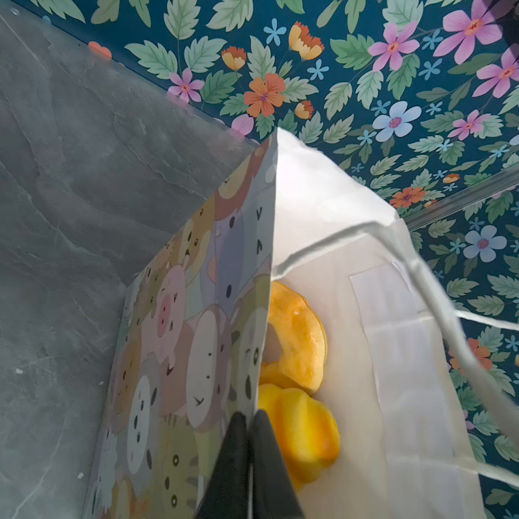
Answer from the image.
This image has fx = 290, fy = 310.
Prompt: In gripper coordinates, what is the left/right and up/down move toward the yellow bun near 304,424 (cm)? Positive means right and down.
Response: (3.4, 8.0)

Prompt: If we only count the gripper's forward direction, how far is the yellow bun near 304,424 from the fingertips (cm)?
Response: 5.9

